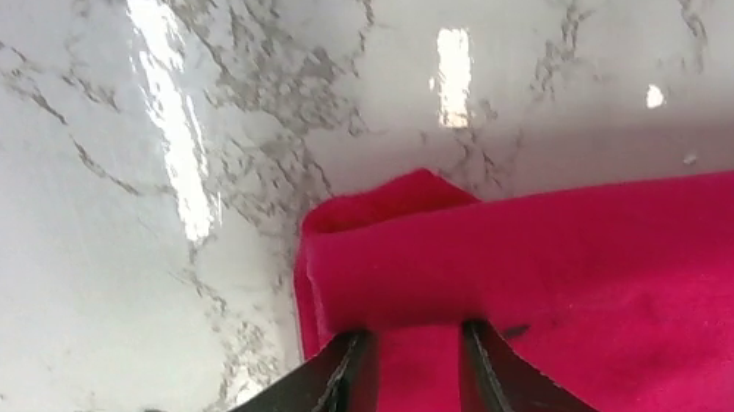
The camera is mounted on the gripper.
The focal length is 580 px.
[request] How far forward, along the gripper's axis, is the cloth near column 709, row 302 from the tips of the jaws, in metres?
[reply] The cloth near column 709, row 302 is 0.016 metres ahead.
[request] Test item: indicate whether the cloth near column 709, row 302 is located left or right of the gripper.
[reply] My answer: right.
